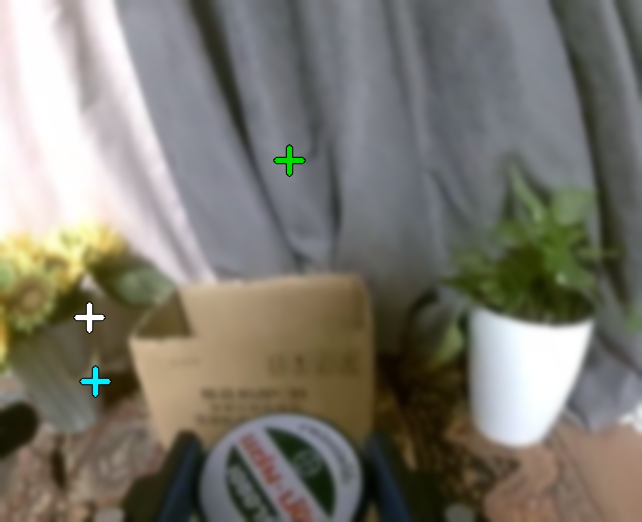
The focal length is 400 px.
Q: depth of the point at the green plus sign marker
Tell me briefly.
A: Looks like 453 millimeters.
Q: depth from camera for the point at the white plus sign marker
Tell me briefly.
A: It's roughly 424 millimeters from the lens.
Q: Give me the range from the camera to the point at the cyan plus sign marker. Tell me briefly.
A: Depth: 438 millimeters.
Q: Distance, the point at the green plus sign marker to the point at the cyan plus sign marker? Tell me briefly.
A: approx 367 millimeters
